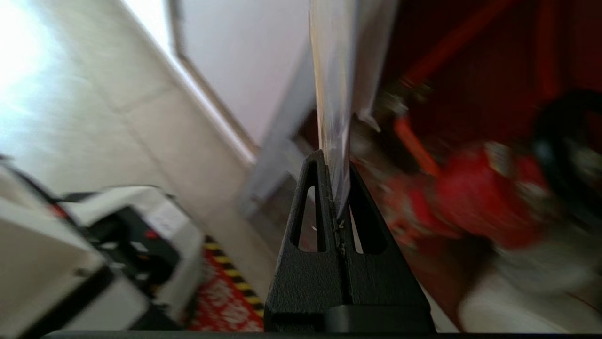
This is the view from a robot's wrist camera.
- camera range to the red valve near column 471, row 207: 303 millimetres
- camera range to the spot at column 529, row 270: 320 millimetres
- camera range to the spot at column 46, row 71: 1274 millimetres
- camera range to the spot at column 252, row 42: 794 millimetres
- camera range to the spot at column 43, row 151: 1188 millimetres
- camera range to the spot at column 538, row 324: 347 millimetres
